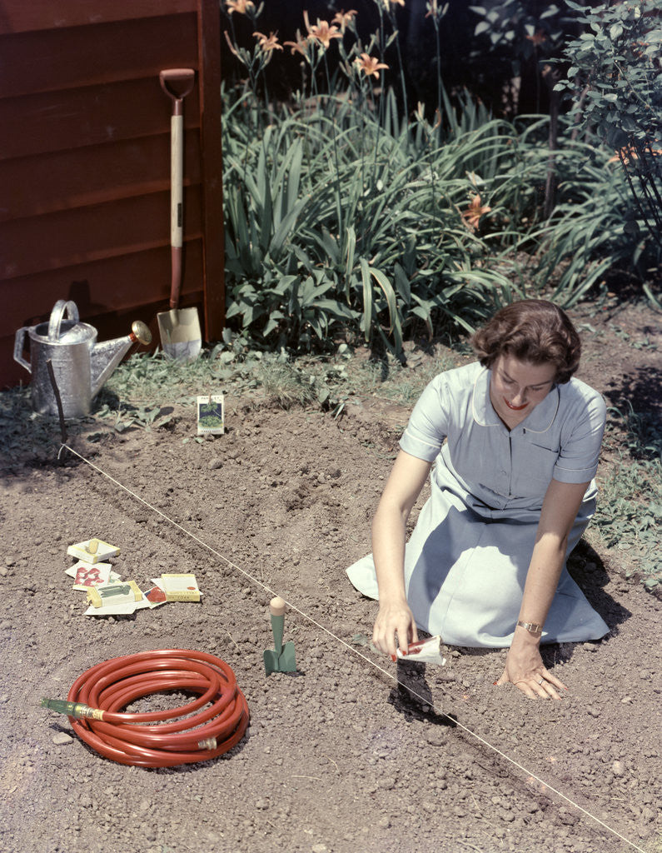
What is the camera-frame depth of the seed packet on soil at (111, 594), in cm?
328.7
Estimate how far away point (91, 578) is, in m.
3.42
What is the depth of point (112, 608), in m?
3.25
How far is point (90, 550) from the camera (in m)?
3.54
